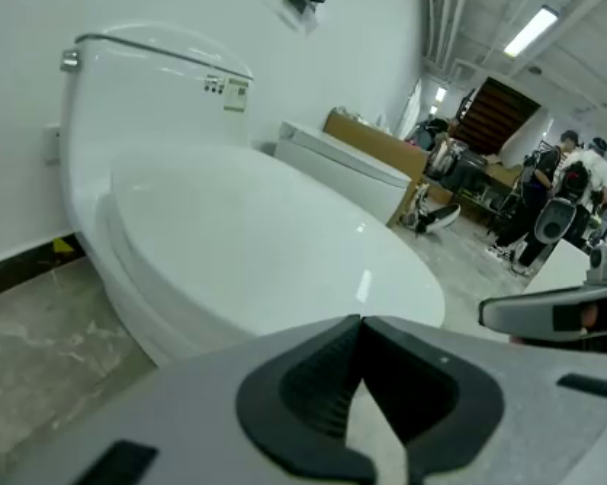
distance the spot at <522, 272> and the spot at <456, 150>
(A) 9 feet (B) 16 feet
Answer:
A
Where along the depth axis is the spot at <510, 254>, counting from the camera?
(A) 30 feet (B) 10 feet (C) 6 feet (D) 18 feet
Answer:
C
how far away is the spot at <263, 82> from the camera in this shot
No need to be exact.
Answer:
3 feet.
What's the camera's distance to the spot at <442, 190>?
(A) 11 feet (B) 17 feet (C) 7 feet
Answer:
A
please estimate depth for the spot at <357, 19>
(A) 3 feet (B) 6 feet
Answer:
A
At what distance from the camera does the spot at <462, 93> appear?
(A) 19 feet (B) 11 feet
Answer:
B
How far is the spot at <456, 150> from where the picture was taken?
(A) 10 feet (B) 7 feet
Answer:
A
Estimate depth: the spot at <522, 272>.
(A) 5 feet (B) 8 feet
Answer:
A
